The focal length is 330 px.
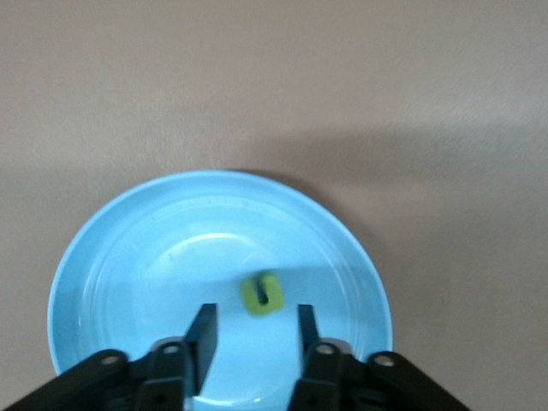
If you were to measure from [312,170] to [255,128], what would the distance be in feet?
0.137

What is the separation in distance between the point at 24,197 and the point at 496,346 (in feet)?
1.029

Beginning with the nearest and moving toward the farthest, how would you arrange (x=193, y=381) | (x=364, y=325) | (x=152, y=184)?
(x=193, y=381), (x=152, y=184), (x=364, y=325)

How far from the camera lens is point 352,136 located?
194mm

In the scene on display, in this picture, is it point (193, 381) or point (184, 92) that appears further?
point (184, 92)

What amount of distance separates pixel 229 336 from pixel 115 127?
0.147 meters

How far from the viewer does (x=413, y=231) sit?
20.2 cm

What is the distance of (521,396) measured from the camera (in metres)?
0.216

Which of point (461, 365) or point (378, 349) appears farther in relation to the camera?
point (461, 365)

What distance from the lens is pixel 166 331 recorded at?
21.0cm

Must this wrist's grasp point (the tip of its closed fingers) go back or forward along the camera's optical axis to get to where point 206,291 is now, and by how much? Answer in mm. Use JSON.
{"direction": "forward", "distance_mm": 40}

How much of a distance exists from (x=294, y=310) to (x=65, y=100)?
187 mm

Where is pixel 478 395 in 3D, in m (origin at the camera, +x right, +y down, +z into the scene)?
(0.133, 0.123, 0.217)

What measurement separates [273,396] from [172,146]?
171 mm

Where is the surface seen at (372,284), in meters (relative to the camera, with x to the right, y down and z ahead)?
(0.054, 0.043, 0.187)

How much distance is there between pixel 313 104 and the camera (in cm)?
19.2

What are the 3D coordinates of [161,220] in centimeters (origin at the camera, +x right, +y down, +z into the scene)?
(-6.7, 0.7, 19.3)

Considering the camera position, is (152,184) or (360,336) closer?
(152,184)

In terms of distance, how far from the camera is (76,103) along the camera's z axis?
0.195 metres

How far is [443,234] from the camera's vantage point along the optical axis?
0.661 ft

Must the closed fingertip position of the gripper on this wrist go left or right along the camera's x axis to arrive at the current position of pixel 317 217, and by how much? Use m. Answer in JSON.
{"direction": "right", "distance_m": 0.032}

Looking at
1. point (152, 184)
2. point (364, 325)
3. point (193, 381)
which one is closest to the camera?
point (193, 381)

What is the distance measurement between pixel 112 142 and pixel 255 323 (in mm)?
141

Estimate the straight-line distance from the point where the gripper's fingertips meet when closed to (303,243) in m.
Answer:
0.058

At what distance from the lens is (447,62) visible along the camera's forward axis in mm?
186

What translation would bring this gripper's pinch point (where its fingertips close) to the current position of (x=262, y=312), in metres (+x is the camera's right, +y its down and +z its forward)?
(0.002, 0.001, 0.038)

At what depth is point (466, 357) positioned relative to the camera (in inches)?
8.39
